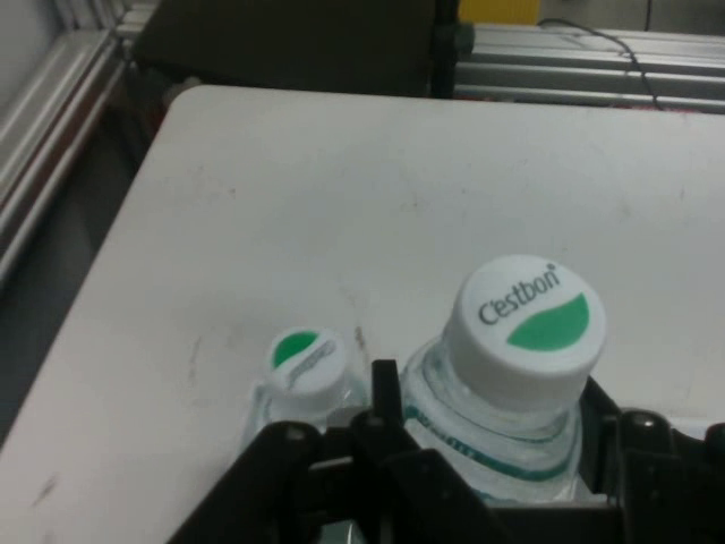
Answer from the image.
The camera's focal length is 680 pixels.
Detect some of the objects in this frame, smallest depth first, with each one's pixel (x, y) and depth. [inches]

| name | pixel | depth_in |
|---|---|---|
| aluminum profile rail | [49, 124] | 27.7 |
| aluminum profile rail | [522, 64] | 30.7 |

